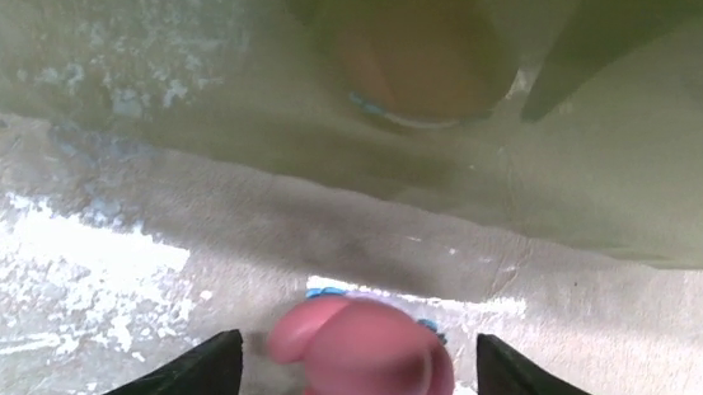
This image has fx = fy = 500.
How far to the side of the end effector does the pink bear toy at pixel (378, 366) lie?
6 mm to the right.
